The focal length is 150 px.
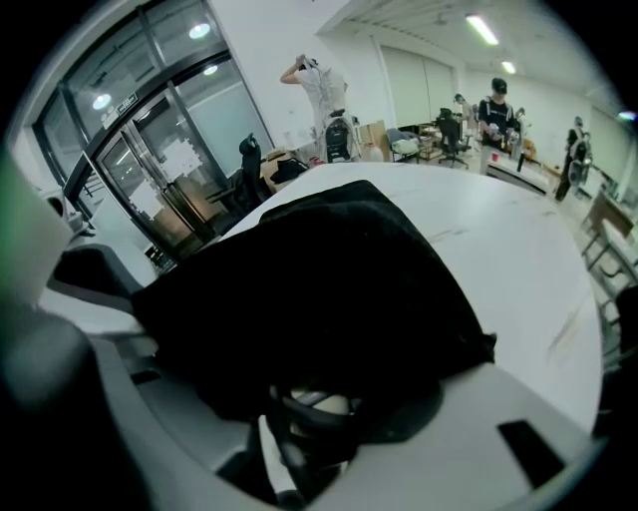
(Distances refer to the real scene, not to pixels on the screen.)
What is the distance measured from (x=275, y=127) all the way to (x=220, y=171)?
3.353 ft

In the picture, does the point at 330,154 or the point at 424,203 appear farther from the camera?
the point at 330,154

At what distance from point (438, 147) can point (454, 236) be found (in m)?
4.434

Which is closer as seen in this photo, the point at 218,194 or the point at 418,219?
the point at 418,219

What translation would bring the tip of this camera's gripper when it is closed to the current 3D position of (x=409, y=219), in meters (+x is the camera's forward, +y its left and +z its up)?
(0.088, -0.135, 0.110)

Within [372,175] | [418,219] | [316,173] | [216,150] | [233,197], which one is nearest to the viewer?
[418,219]

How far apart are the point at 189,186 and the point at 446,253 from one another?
2865 mm

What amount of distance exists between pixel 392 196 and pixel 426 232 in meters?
0.106

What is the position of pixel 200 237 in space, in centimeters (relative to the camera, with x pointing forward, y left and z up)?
(221.0, 207.9, 37.7)

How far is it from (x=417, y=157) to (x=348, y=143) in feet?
7.060

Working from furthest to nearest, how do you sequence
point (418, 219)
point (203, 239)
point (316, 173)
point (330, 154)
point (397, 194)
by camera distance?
1. point (203, 239)
2. point (330, 154)
3. point (316, 173)
4. point (397, 194)
5. point (418, 219)

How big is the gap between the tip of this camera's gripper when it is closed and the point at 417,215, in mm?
211

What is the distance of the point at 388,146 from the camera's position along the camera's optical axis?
2331mm

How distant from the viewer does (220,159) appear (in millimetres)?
1758

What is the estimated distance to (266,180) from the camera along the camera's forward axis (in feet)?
5.739

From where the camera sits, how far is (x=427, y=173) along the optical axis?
26.7cm

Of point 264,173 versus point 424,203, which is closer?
point 424,203

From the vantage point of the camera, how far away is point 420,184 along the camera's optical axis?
246 mm

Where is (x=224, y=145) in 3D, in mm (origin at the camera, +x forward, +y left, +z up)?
(1672, 1394, 1656)

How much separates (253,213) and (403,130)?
13.062ft

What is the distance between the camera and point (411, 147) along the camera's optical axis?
80.49 inches

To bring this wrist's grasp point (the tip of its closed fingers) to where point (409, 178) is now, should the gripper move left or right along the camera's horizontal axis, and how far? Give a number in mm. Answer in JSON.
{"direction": "right", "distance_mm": 196}

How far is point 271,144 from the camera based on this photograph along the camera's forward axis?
1942mm

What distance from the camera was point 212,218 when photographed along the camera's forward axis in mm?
2186

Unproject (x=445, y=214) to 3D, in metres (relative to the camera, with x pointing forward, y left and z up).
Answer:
(0.180, -0.184, 0.066)

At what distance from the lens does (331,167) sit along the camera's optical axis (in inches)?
17.48
